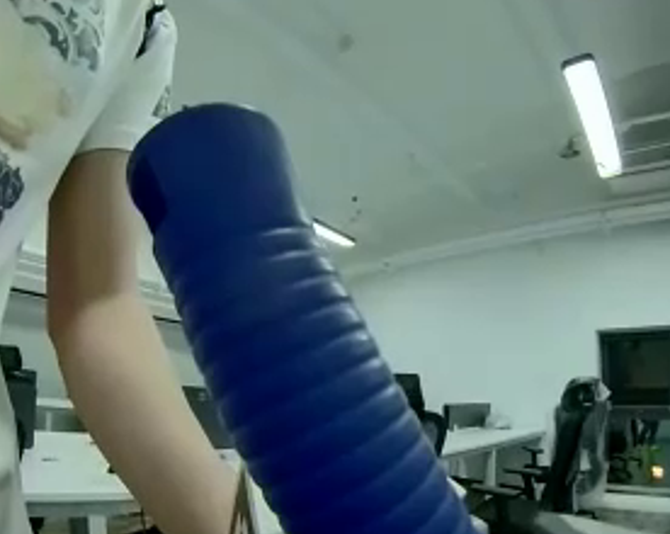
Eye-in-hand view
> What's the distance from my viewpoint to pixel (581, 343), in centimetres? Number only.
314.6
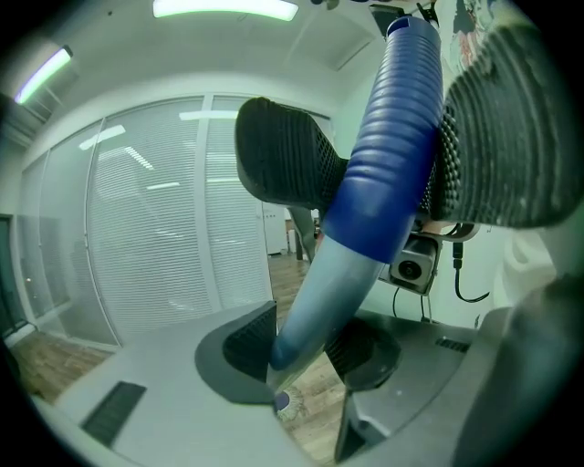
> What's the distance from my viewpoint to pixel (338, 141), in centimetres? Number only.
137.1
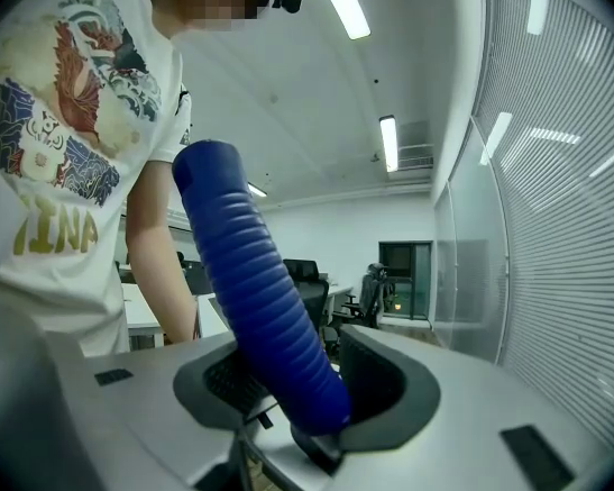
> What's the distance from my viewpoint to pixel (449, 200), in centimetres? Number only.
204.5
